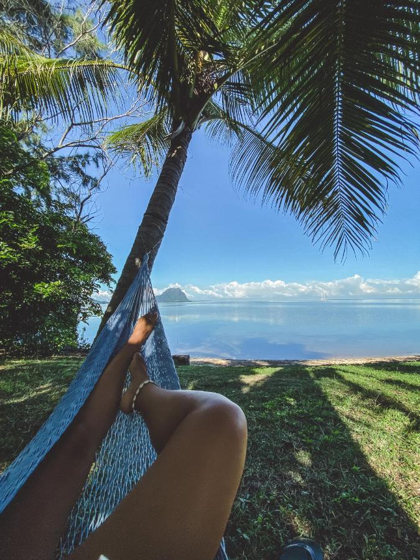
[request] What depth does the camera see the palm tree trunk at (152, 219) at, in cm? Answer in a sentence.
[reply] From where the picture was taken, the palm tree trunk at (152, 219) is about 278.3 centimeters away.
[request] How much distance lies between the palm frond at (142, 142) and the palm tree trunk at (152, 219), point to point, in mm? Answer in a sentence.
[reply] The real-world distance between the palm frond at (142, 142) and the palm tree trunk at (152, 219) is approximately 2821 millimeters.
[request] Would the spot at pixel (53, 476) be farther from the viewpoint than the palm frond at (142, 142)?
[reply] no
